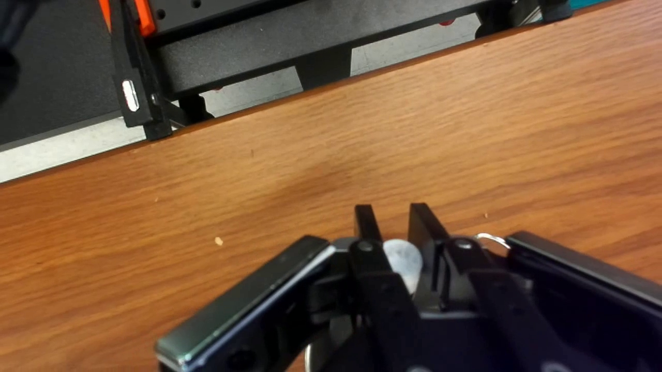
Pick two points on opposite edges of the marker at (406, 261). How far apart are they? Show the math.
True span ≈ 2.0 cm
Edges: (395, 238), (418, 285)
Span in the image = sqrt((418 - 395)^2 + (285 - 238)^2) = 52 px
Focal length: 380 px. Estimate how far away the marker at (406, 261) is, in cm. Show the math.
Distance = focal length * true span / span in the image = 380 * 2.0 / 52 = 14.6 cm
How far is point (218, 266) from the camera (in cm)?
23.1
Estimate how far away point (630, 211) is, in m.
0.226
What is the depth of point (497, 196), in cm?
22.9
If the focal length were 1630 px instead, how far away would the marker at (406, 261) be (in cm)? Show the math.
Distance = focal length * true span / span in the image = 1630 * 2.0 / 52 = 62.7 cm
